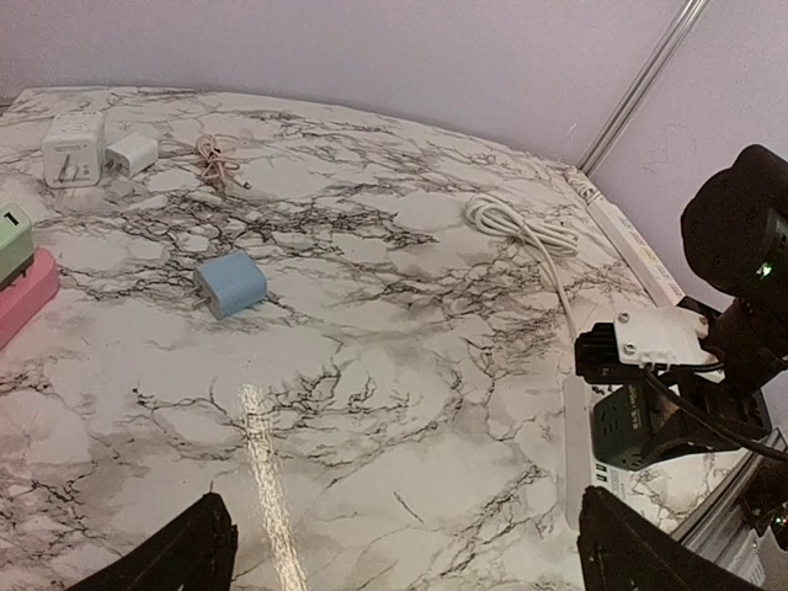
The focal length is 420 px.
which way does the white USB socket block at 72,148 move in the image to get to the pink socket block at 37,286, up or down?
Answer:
down
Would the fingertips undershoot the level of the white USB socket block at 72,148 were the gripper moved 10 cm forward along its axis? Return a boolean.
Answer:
true
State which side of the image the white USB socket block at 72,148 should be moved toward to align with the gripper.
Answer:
right
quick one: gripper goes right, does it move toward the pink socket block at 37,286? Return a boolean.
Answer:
false
